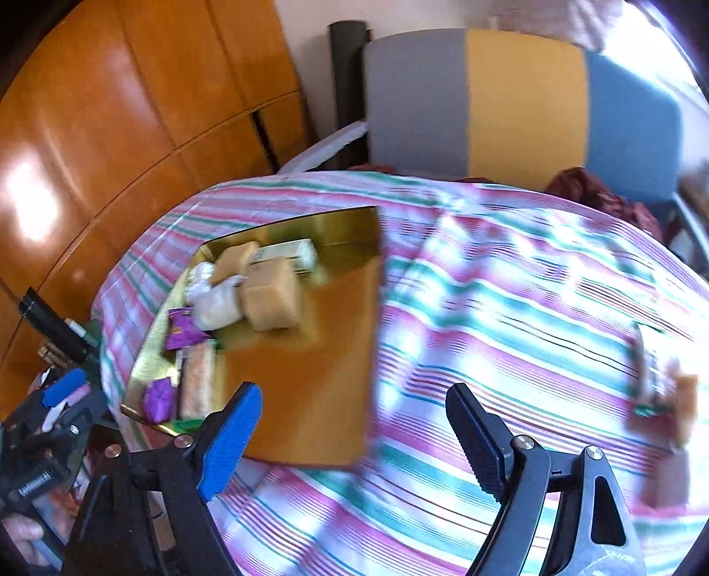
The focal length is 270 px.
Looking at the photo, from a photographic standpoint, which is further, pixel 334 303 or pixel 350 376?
pixel 334 303

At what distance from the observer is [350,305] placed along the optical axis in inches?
11.36

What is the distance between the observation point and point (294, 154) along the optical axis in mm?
1188

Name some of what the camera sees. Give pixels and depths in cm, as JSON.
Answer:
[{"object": "tray", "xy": [301, 390], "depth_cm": 24.0}]

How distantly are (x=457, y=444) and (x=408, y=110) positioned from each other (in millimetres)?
949

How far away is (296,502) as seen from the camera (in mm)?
175

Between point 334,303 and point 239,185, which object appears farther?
point 239,185

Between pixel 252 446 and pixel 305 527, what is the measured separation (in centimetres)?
8.9

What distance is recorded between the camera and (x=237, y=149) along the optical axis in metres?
0.937

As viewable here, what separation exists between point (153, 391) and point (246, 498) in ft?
0.499

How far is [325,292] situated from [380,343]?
3.82 inches

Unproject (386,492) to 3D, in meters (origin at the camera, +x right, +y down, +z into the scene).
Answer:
(0.025, 0.135, 0.168)

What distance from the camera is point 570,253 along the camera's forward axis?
261mm

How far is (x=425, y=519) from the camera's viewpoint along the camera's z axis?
0.147 metres

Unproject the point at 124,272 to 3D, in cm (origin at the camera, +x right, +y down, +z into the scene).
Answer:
(-62.3, -10.3, 54.2)

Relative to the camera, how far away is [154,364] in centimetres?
26.5

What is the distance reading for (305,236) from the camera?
35.0 centimetres

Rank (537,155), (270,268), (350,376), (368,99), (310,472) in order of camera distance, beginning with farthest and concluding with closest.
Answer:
1. (368,99)
2. (537,155)
3. (270,268)
4. (350,376)
5. (310,472)
